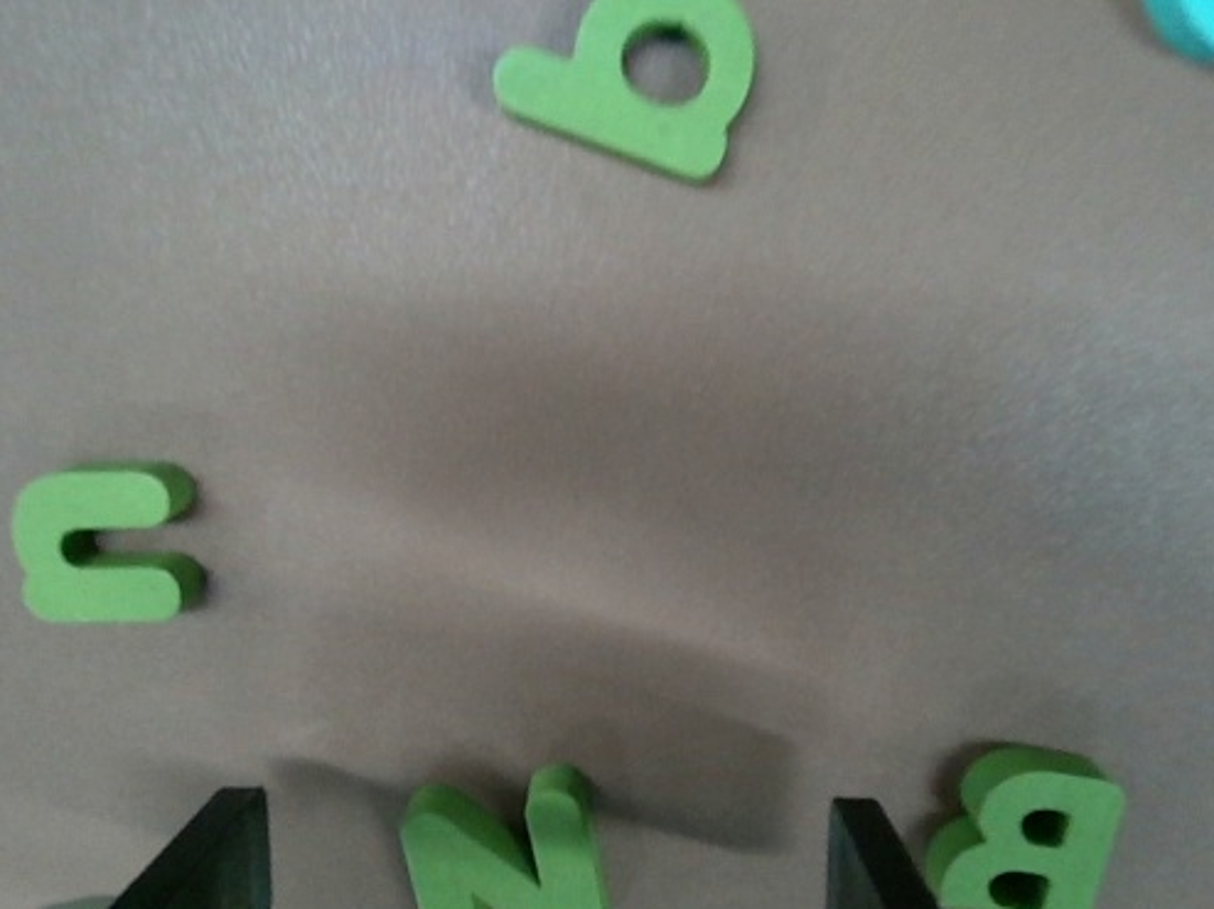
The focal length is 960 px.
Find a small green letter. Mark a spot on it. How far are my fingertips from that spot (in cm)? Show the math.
Where the fingertips would meet: at (550, 842), depth ≈ 16.4 cm
Small green letter: at (1026, 863), depth ≈ 15.0 cm
Forward = object depth − fingertip depth = 15.0 − 16.4 = -1.4 cm
Right of the fingertips ≈ 7.6 cm
Down from the fingertips ≈ -0.2 cm
Distance = √(forward² + right² + down²) = √((-1.4)² + 7.6² + (-0.2)²) = 7.7 cm
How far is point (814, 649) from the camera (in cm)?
15.1
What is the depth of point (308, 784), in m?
0.156
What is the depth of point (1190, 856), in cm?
16.0
